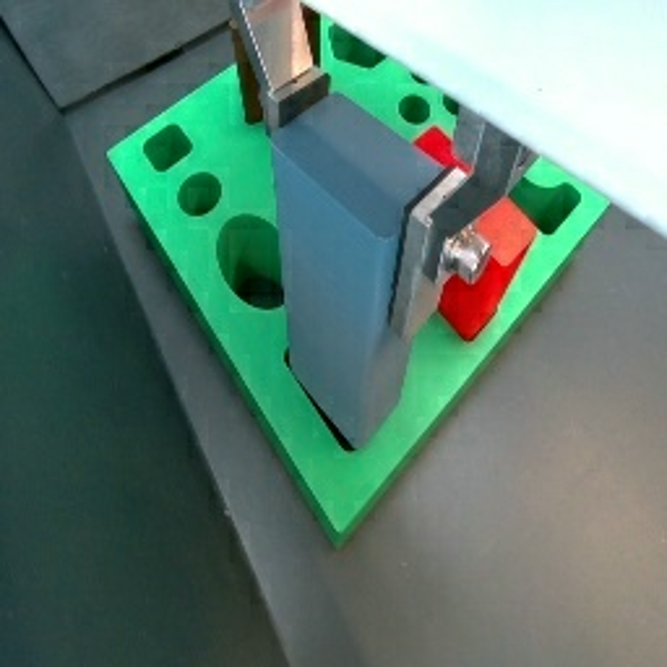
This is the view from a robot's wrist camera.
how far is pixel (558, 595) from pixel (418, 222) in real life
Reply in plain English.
The vector from pixel (418, 222) to pixel (558, 595) has a length of 19.2cm.
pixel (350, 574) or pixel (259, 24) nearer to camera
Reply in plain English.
Out of pixel (350, 574) and pixel (259, 24), closest to the camera is pixel (259, 24).
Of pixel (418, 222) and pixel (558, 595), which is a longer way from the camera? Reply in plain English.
Checking pixel (418, 222) against pixel (558, 595), the farther from the camera turns out to be pixel (558, 595).
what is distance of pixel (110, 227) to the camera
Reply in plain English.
Measured from the camera, pixel (110, 227) is 30.3cm away.
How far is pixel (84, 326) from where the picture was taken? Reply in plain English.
Pixel (84, 326) is at a depth of 20.1cm.
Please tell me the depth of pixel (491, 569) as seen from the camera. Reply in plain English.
In camera coordinates, pixel (491, 569) has a depth of 21.9cm.
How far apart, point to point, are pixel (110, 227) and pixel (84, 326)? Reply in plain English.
The distance from pixel (110, 227) to pixel (84, 326) is 12.3cm.
